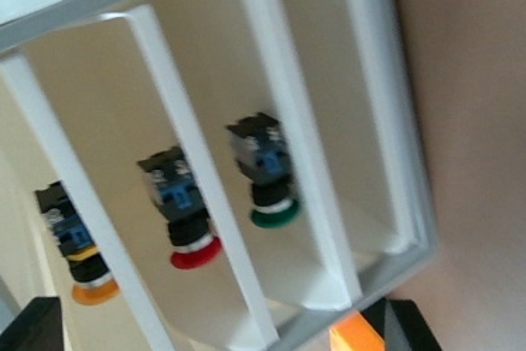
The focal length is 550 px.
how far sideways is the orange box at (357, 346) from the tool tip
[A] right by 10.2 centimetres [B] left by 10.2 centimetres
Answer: A
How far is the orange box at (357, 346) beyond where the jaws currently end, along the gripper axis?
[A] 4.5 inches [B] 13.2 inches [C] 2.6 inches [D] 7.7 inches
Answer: B
